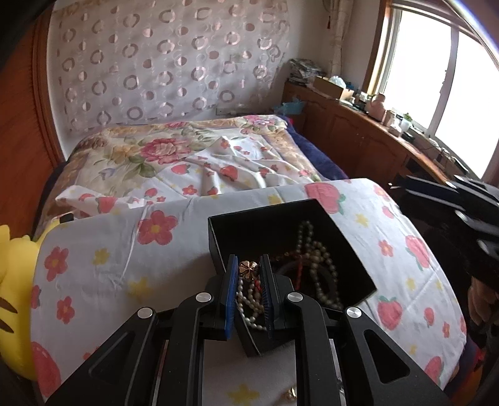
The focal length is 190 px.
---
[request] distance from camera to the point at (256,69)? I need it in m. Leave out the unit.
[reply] 1.54
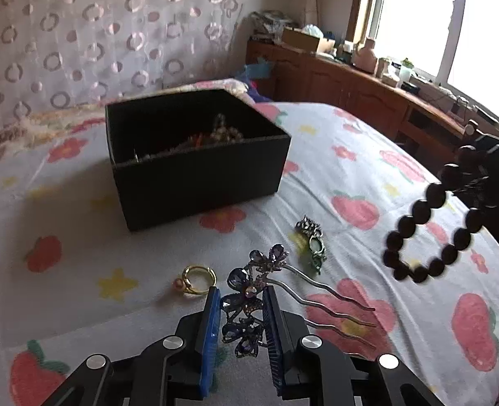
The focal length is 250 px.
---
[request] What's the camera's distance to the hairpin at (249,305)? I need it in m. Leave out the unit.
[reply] 0.12
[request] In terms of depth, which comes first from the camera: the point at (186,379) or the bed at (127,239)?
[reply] point at (186,379)
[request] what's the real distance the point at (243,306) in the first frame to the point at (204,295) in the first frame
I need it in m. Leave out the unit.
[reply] 0.11
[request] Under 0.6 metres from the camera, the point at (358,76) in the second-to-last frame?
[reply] No.
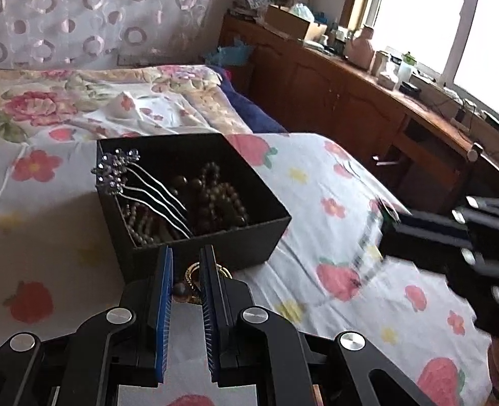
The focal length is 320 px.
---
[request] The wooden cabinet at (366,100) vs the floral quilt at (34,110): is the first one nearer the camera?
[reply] No.
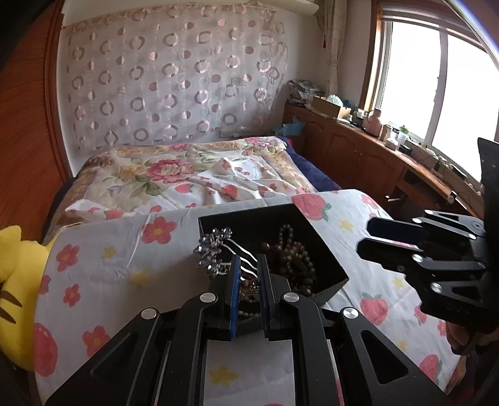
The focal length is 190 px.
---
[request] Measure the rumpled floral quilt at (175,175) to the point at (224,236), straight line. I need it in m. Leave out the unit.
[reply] 0.81
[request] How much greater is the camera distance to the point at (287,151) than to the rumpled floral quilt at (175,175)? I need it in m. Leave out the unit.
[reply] 0.34
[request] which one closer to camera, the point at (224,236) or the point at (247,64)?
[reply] point at (224,236)
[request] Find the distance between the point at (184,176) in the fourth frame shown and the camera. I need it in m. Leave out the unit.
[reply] 0.89
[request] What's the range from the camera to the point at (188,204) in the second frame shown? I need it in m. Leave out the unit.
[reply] 0.18
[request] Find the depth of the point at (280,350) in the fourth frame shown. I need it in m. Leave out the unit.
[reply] 0.16
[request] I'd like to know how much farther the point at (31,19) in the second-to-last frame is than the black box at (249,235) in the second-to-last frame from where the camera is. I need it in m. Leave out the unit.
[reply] 1.04
